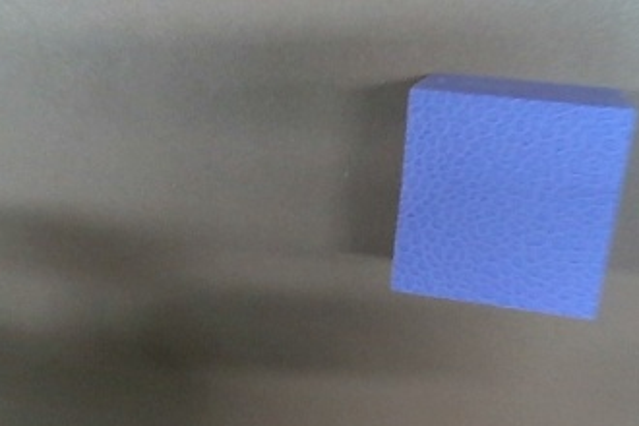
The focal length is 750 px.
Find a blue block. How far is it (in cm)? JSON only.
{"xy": [514, 163], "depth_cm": 20.3}
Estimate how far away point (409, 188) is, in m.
0.214
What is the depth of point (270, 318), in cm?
31.2
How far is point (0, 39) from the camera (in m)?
0.299
